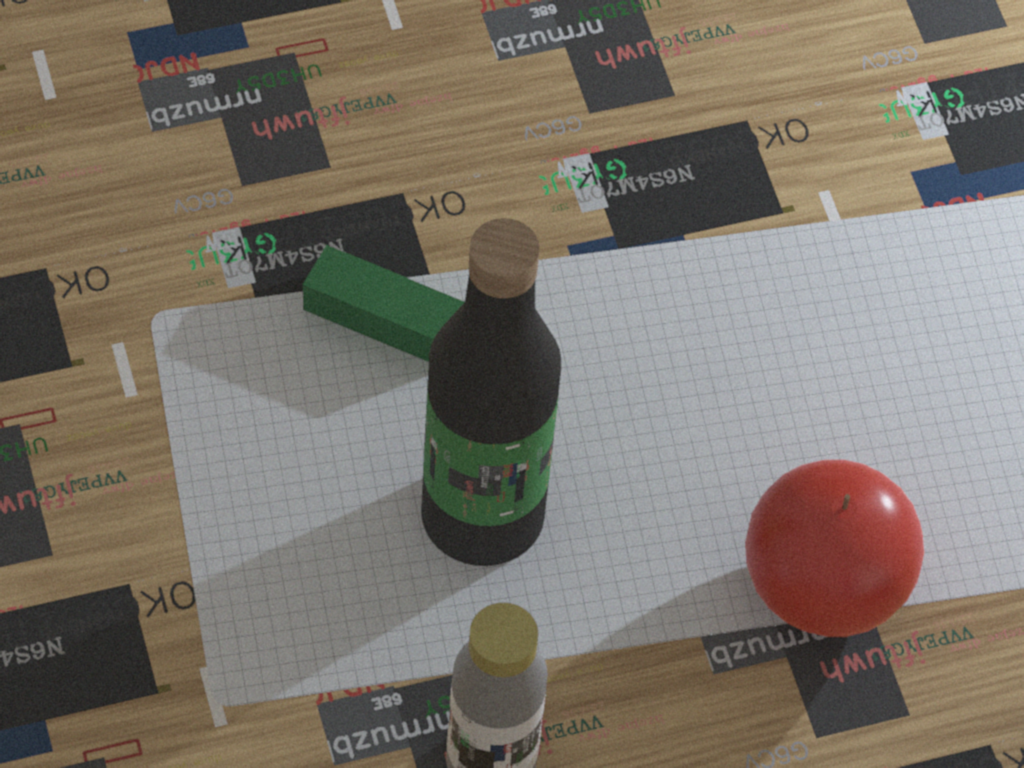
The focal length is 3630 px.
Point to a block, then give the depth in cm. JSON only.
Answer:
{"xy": [376, 302], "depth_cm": 178.3}

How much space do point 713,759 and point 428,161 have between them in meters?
0.361

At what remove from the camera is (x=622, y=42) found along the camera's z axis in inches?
74.90

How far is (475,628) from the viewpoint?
1.575 metres

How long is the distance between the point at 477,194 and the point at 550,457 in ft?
0.684

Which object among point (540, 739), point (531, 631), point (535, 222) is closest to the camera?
point (531, 631)

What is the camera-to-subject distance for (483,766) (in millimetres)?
1642

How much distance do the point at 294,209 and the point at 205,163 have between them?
5.3 cm

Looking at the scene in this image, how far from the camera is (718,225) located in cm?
184.5

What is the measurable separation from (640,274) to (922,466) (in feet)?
0.571

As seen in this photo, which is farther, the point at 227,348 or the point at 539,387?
the point at 227,348

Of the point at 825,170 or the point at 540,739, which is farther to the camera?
the point at 825,170

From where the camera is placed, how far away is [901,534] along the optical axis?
5.502ft

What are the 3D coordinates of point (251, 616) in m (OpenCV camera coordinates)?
(-0.123, 0.110, 1.716)

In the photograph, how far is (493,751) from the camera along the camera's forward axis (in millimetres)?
1627

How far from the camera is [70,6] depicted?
1.898 metres

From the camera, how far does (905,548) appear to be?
167.8cm

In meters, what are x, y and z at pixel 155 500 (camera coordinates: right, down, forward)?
(-0.172, 0.056, 1.746)
